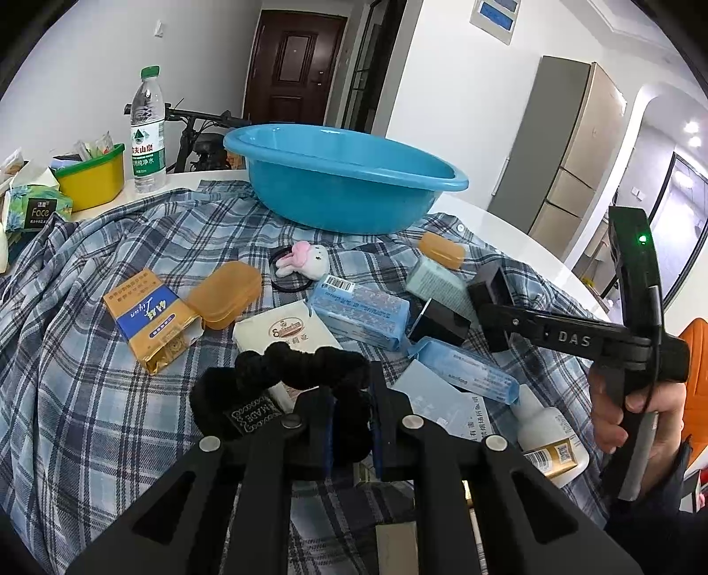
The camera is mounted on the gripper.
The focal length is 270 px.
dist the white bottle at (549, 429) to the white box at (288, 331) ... 19.2 centimeters.
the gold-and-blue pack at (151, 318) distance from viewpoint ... 15.7 centimeters.
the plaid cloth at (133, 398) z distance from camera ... 12.8 centimeters.
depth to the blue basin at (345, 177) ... 23.8 centimeters.
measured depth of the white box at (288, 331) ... 17.1 centimeters.
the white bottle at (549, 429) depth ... 13.4 centimeters.
